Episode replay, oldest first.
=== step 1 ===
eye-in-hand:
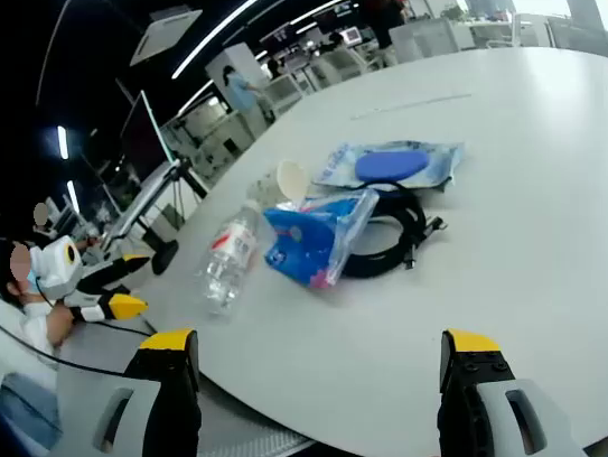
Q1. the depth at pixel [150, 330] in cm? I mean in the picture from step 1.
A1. About 34.6 cm.

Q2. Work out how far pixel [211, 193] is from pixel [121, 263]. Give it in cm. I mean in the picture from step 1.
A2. About 42.8 cm.

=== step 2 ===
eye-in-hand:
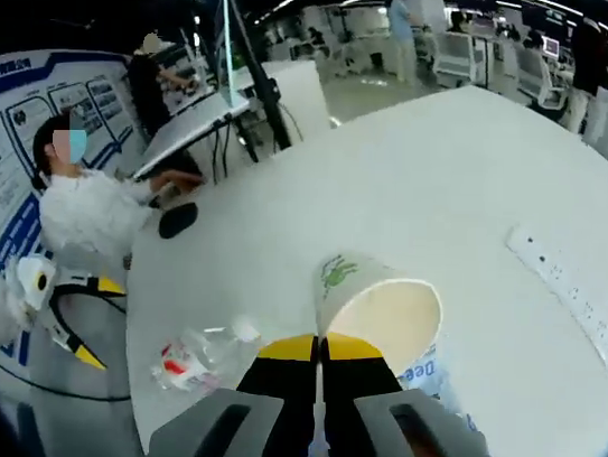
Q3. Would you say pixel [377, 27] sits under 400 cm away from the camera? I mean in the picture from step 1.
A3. Yes.

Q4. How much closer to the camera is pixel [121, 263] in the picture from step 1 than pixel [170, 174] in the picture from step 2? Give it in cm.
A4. 61.4 cm.

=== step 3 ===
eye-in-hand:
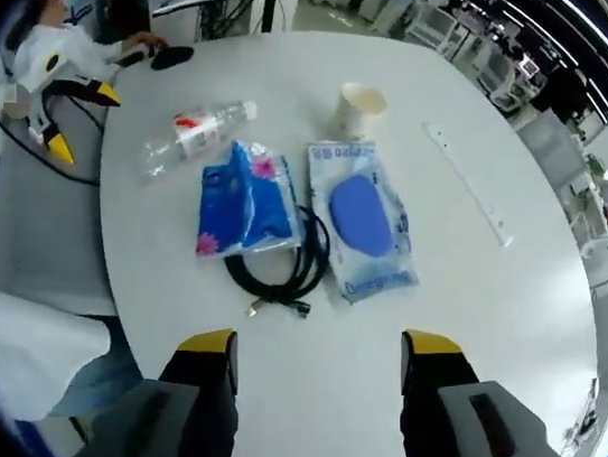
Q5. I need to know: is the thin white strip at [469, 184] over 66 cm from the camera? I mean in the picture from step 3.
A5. No.

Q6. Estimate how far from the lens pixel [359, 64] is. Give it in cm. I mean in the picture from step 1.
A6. About 222.4 cm.

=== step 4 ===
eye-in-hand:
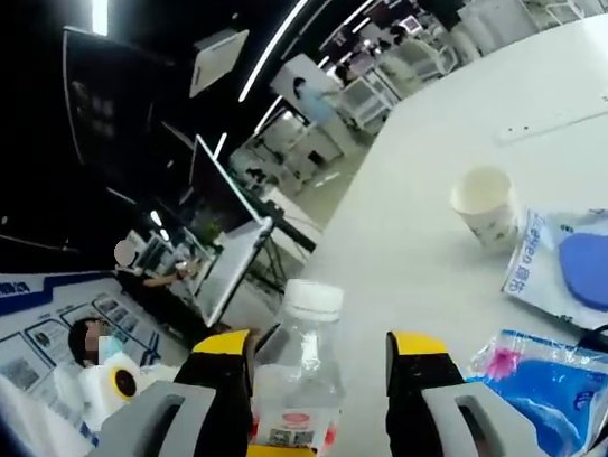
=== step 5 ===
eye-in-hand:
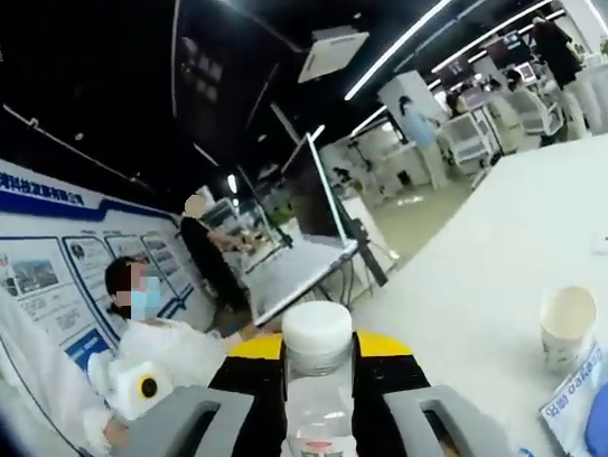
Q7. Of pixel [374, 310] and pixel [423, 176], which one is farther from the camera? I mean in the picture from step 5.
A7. Pixel [423, 176].

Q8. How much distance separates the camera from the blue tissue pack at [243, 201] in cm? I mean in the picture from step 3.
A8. About 22.9 cm.

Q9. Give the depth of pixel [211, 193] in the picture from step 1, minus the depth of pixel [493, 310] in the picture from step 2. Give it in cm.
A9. 50.1 cm.

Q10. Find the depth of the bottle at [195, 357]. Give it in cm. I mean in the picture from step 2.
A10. About 19.3 cm.

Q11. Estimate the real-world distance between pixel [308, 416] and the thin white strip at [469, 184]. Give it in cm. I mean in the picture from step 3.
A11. About 46.1 cm.

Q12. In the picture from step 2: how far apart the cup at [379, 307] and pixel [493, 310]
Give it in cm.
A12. About 17.3 cm.

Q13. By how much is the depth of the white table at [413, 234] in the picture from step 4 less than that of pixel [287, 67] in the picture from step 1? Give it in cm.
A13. 238.1 cm.

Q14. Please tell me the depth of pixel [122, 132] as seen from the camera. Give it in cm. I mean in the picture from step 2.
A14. About 275.0 cm.

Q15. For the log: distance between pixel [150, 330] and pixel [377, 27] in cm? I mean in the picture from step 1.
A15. About 293.4 cm.

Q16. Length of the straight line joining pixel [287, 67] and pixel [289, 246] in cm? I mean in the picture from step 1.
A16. About 332.6 cm.

